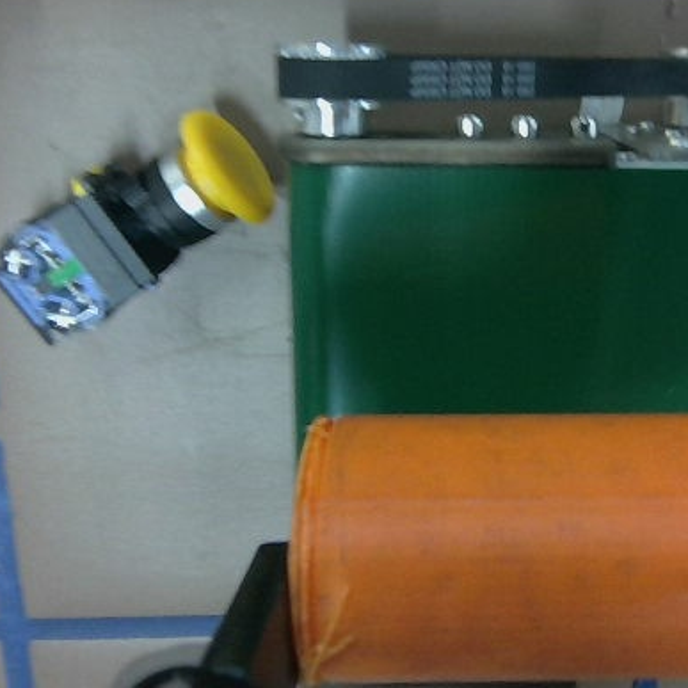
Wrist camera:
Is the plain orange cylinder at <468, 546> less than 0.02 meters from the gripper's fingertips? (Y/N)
N.
